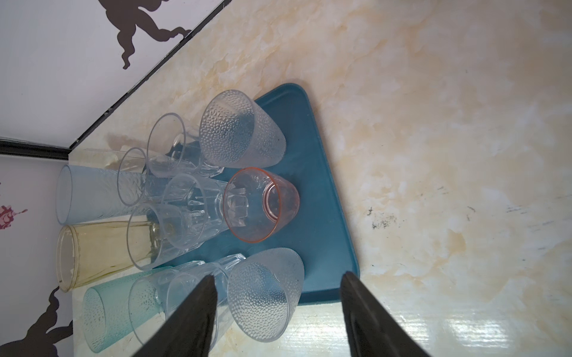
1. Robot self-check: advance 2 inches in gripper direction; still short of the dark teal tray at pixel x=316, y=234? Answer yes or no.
yes
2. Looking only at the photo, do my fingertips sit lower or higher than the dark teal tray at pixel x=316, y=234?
lower
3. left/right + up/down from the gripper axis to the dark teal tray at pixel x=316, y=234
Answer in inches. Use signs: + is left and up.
[-1.9, -3.8]
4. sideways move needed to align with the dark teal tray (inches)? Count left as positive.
-1.9
